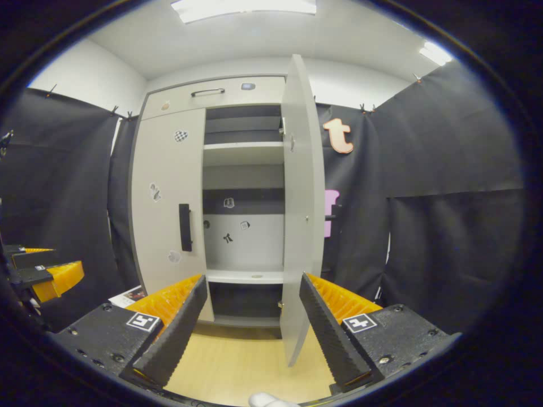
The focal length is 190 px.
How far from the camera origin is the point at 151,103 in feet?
1.479

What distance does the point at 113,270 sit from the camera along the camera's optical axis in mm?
742

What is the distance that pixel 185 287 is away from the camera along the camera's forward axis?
0.114 metres

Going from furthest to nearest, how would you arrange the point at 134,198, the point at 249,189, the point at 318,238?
the point at 249,189 → the point at 134,198 → the point at 318,238

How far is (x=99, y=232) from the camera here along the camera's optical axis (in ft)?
2.241

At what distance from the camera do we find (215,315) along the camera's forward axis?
0.556m

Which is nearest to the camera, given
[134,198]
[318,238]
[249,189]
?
[318,238]

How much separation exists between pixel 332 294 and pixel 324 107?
1.301 metres

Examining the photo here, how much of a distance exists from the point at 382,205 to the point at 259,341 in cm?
106.9

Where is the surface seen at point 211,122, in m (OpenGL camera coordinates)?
(-0.220, 0.353, -0.598)

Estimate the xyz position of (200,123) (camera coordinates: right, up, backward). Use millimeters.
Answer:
(-205, 275, -464)

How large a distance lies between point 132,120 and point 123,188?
0.557m

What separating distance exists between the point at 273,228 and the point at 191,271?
43.2 cm

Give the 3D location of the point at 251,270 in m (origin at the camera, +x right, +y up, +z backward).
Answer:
(-0.073, -0.293, -0.652)

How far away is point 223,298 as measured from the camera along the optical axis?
692 millimetres

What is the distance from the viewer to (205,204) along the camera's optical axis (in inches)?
31.15

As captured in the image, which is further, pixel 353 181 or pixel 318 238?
pixel 353 181

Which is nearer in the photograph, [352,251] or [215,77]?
[215,77]

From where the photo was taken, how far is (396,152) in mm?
940

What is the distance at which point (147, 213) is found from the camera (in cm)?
45.1

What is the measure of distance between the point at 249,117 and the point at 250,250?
2.094ft

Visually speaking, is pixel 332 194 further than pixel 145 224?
Yes

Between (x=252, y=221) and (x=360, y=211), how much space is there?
0.665m
